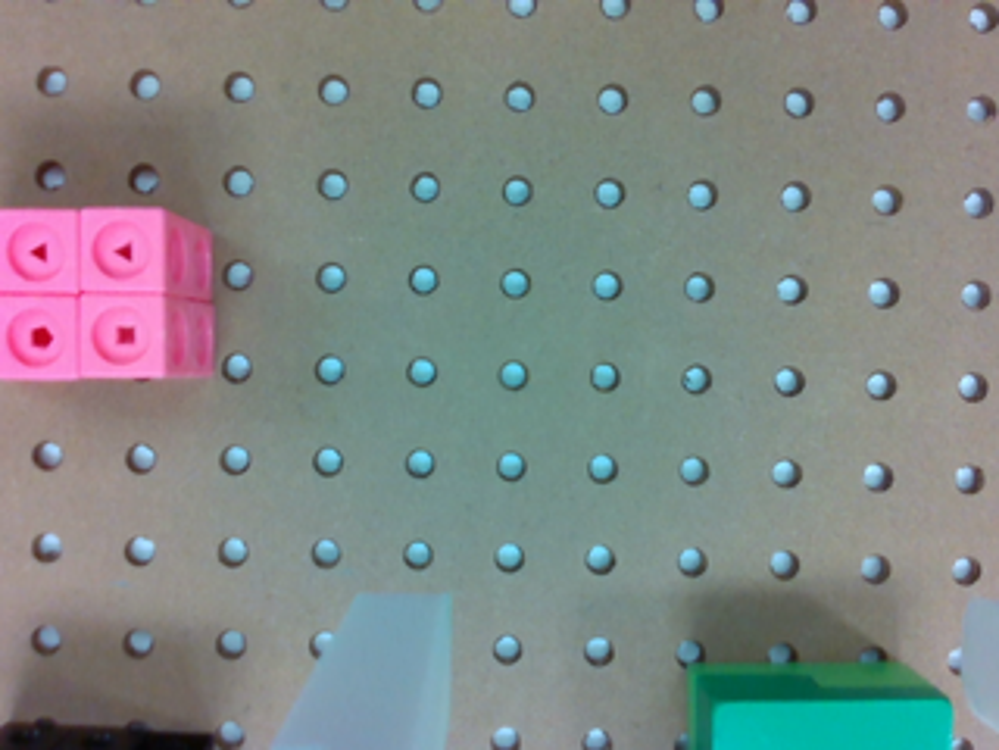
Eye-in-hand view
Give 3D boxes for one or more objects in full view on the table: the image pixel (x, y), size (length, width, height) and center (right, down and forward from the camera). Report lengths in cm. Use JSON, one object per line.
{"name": "pink cube block", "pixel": [123, 251], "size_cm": [2.1, 1.9, 3.8], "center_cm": [-8.7, -2.9, 24.5]}
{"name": "pink cube block", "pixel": [123, 335], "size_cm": [2.2, 2.0, 3.7], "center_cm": [-8.8, -1.0, 24.6]}

